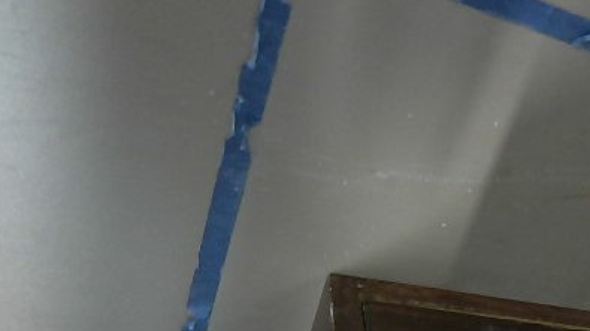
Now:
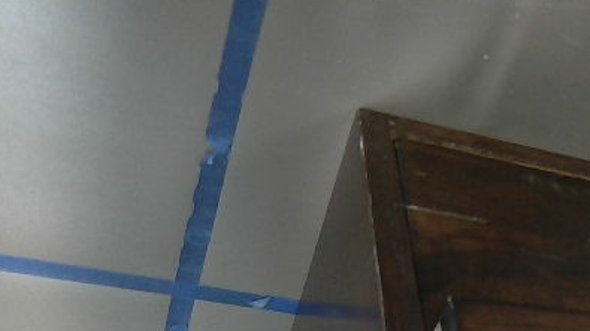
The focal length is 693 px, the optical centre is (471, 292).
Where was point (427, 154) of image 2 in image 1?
[393, 315]
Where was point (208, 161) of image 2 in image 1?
[189, 327]
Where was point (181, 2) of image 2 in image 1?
[165, 196]
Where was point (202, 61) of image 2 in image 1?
[184, 243]
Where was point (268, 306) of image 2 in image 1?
out of view
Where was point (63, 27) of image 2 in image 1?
[57, 222]
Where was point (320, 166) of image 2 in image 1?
[295, 324]
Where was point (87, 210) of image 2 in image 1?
out of view
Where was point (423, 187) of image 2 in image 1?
out of view
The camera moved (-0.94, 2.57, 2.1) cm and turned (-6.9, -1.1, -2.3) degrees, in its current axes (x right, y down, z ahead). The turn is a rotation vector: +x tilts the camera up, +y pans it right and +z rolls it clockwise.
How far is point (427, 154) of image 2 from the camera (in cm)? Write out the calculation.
Match in image 1: (393, 315)
Lens distortion: small
With the camera's turn undone = (393, 315) rotated by (6.9, 1.1, 2.3) degrees = (407, 229)
Shift in y = 229 − 154 = 75 px
Pixels from centre = 229 − 292 = -63 px
Depth = (focal length × move down − pixels from centre × move ahead) ÷ shift = (693 × 2.57 − (-63) × 2.1) ÷ 75 = (1781.01 − (-132.3)) ÷ 75 = 1913.31 ÷ 75 = 25.5 cm
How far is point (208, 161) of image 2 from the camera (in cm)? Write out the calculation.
Match in image 1: (189, 327)
Lens distortion: small
With the camera's turn undone = (189, 327) rotated by (6.9, 1.1, 2.3) degrees = (204, 232)
Shift in y = 232 − 161 = 71 px
Pixels from centre = 232 − 292 = -60 px
Depth = (focal length × move down − pixels from centre × move ahead) ÷ shift = (693 × 2.57 − (-60) × 2.1) ÷ 71 = (1781.01 − (-126)) ÷ 71 = 1907.01 ÷ 71 = 26.9 cm
